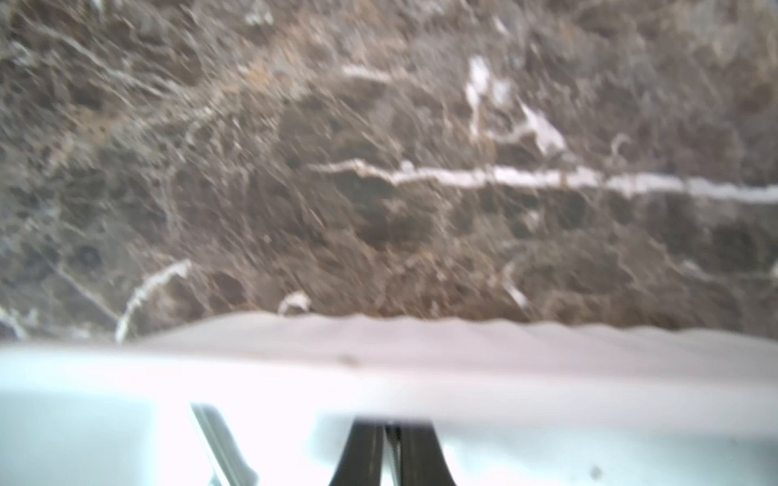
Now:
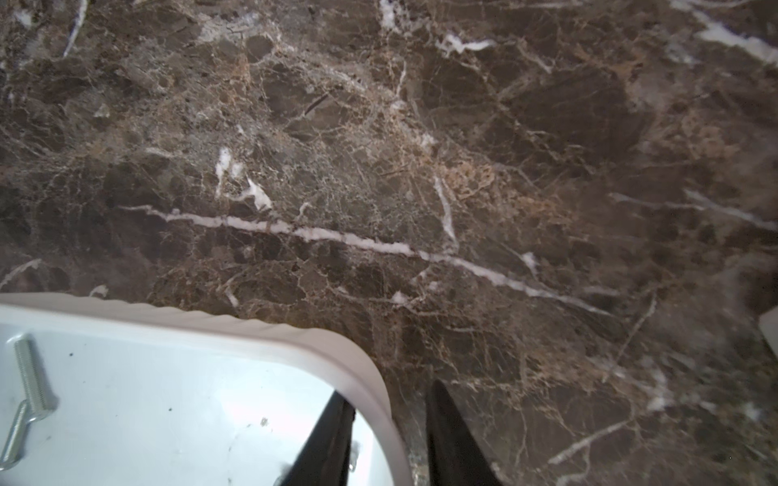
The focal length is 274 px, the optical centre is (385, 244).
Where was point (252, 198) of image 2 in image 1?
[531, 136]
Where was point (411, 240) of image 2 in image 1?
out of view
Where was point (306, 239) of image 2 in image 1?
[627, 194]
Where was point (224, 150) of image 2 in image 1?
[476, 61]
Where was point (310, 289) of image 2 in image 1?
[640, 269]
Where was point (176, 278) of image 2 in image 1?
[421, 271]
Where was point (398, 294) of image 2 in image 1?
[776, 264]
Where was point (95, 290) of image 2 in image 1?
[287, 302]
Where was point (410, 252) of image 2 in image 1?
out of view
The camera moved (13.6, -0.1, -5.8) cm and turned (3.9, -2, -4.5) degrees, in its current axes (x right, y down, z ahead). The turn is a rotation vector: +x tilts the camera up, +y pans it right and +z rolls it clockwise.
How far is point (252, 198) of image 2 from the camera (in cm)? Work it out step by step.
Same point in image 1: (531, 136)
Lens distortion: small
With the camera's turn undone = (531, 136) rotated by (-3.9, 2, 4.5) degrees = (547, 167)
Disparity in x = 547 - 252 = 295 px
Pixels from centre = 547 - 385 = 162 px
Depth = (focal length × move right - pixels from centre × move ahead) / disparity = (274 × 13.6 - 162 × (-5.8)) / 295 = (3726.4 - (-939.6)) / 295 = 4666 / 295 = 15.8 cm
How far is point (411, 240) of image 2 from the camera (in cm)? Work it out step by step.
Same point in image 1: out of view, so can't triangulate
Depth by eye ≈ 15.0 cm
